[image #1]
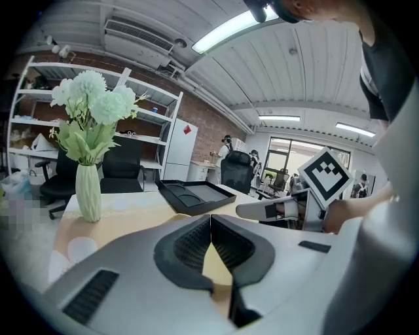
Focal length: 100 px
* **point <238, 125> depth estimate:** 3.7 m.
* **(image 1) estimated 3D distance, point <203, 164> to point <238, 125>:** 2.4 m.
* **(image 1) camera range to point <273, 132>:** 3.7 m.
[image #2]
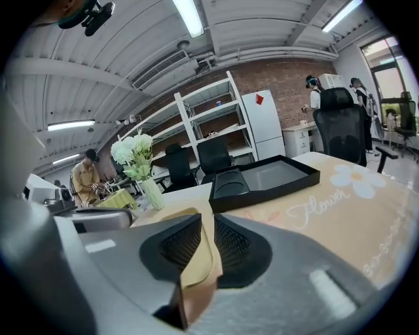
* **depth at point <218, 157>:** 1.4 m.
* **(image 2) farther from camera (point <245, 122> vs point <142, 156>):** Point <245, 122>.
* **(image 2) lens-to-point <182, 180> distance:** 1.7 m.
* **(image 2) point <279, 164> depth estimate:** 0.3 m.
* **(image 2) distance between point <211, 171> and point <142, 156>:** 1.3 m.
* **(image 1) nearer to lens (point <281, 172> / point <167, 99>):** Point <167, 99>.
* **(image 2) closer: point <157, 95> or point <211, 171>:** Point <211, 171>.
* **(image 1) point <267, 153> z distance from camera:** 3.9 m.
